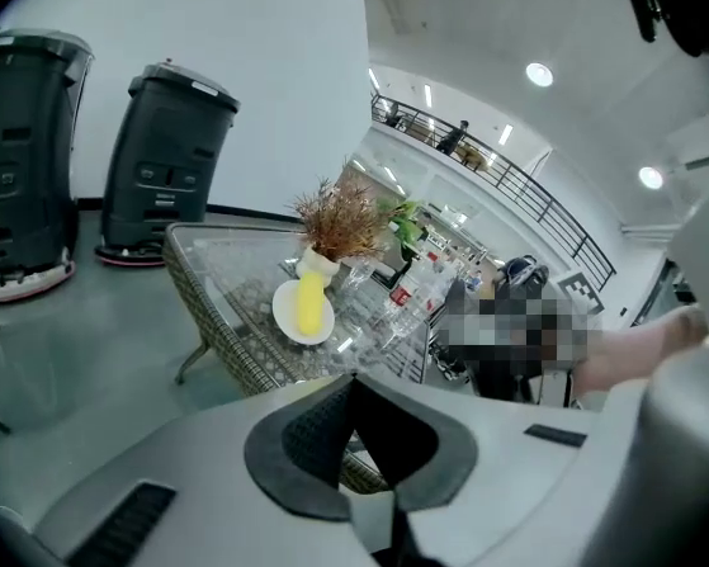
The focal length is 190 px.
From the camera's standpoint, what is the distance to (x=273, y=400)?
0.071 meters

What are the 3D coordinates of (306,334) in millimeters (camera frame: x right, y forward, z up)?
(-82, 315, -87)

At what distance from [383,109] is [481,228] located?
4.445 metres

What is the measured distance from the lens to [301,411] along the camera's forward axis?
6.5 cm

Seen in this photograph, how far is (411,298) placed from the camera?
1.652ft

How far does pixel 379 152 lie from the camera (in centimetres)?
464.7

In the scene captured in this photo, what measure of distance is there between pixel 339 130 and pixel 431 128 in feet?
12.150

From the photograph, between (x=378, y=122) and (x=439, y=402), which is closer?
(x=439, y=402)

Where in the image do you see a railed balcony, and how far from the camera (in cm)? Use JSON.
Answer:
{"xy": [500, 174], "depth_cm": 386.6}

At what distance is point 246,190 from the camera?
6.169 feet

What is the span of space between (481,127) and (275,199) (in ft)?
16.792

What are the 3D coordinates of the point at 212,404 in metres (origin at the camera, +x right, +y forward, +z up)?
(-0.565, 0.583, -0.485)

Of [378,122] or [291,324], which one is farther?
[378,122]

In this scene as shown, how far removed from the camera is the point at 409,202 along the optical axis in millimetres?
618

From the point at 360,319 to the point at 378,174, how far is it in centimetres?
535.6

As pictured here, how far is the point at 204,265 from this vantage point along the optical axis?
0.304 m

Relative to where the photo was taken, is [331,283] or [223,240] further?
[331,283]

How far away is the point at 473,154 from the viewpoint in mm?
4103
